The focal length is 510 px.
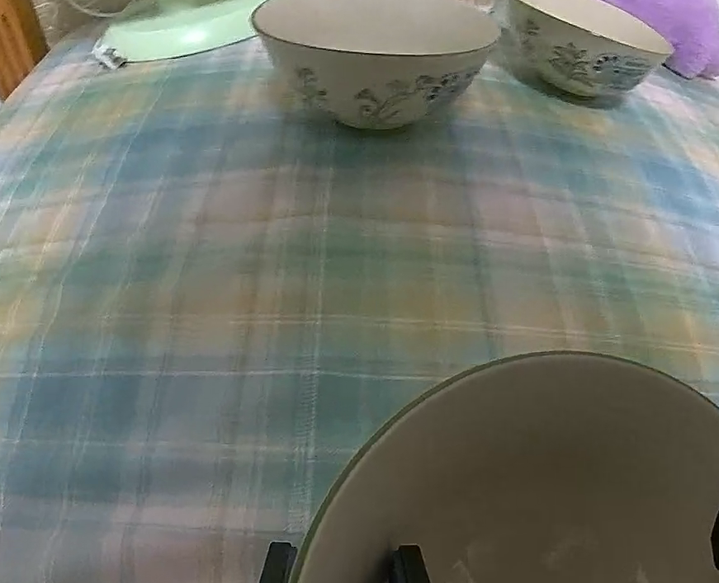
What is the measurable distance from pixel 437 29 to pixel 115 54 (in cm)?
26.3

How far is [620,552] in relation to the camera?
4.40 inches

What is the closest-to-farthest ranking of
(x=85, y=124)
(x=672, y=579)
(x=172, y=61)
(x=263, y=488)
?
(x=672, y=579), (x=263, y=488), (x=85, y=124), (x=172, y=61)

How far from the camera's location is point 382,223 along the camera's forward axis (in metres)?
0.236

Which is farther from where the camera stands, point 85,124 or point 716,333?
point 85,124

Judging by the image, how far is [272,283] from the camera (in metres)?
0.211

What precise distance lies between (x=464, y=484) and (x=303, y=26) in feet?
0.863

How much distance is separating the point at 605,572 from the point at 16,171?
371 mm

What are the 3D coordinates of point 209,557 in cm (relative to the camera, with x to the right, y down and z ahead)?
(-4.9, 8.3, 14.0)

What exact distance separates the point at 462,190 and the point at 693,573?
0.202 m

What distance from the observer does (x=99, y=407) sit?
0.566ft

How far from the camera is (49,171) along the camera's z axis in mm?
270

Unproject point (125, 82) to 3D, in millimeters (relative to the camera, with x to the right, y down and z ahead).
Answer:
(-171, -171, 338)

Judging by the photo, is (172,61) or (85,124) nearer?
(85,124)

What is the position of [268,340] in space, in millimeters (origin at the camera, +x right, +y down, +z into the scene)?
(-35, 18, 193)

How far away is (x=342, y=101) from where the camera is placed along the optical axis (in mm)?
240

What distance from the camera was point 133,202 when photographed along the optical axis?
9.67 inches

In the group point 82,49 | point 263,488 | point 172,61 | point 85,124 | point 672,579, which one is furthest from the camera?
point 82,49

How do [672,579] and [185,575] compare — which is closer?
[672,579]

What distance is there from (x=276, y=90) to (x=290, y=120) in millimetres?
43

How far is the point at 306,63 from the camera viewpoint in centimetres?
22.1

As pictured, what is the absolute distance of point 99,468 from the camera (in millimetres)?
157

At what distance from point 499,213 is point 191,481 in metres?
0.187
